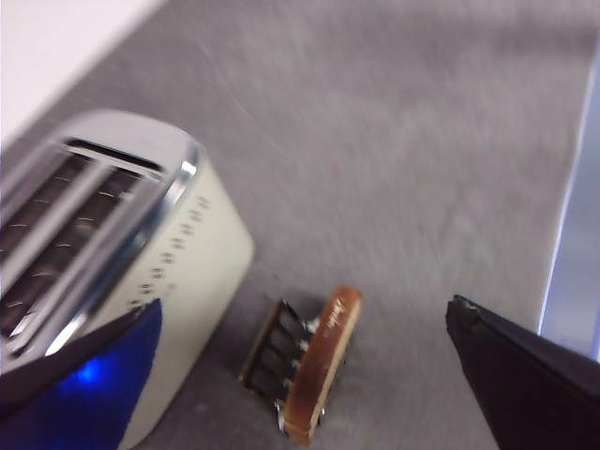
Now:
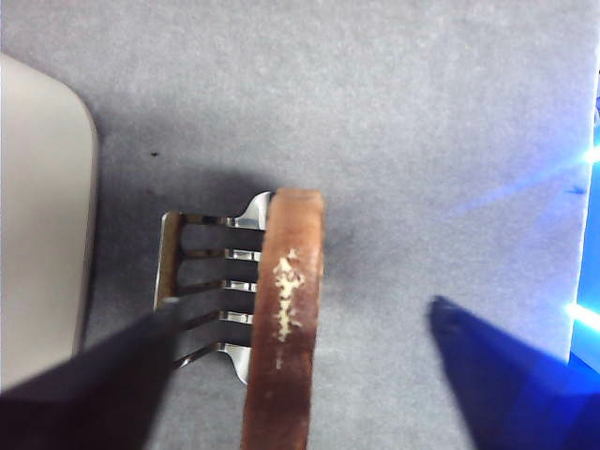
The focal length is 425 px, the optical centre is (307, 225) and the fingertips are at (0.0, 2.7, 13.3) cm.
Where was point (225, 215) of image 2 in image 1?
[304, 315]
